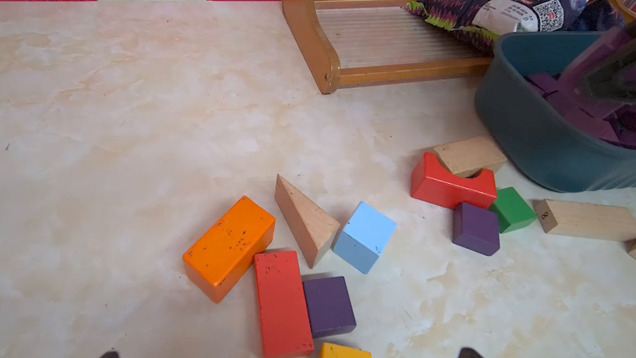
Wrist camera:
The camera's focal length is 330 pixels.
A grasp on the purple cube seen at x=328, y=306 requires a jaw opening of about 28 mm.
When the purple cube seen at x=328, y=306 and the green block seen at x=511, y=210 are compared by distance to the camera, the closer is the purple cube.
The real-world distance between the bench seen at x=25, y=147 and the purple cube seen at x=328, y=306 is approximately 273 mm.
